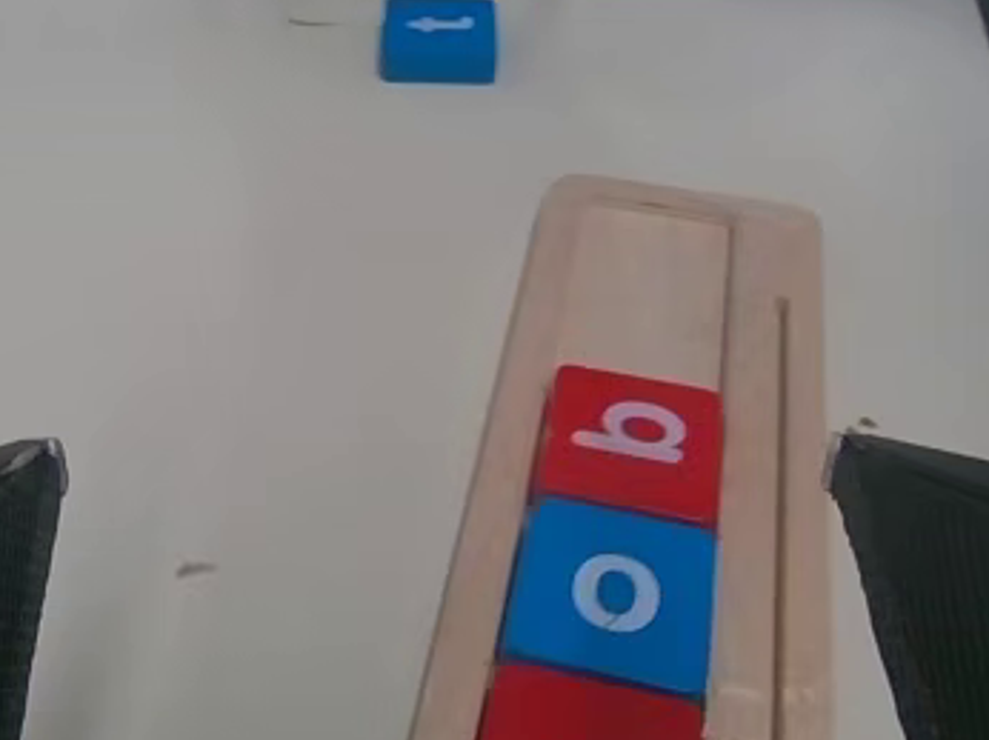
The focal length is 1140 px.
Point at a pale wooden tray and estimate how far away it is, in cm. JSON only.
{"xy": [673, 284], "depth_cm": 24.0}
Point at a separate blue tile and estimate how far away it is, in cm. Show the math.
Position in the image: (615, 584)
Endpoints: (517, 575), (710, 614)
Size in pixels = sqrt((710 - 517)^2 + (614 - 575)^2) = 197 px
Real size ≈ 3.1 cm
Depth = focal length * real size / size in pixels = 1140 * 3.1 / 197 = 17.9 cm
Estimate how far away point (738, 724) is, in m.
0.171
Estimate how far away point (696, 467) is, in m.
0.198
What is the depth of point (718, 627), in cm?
18.2
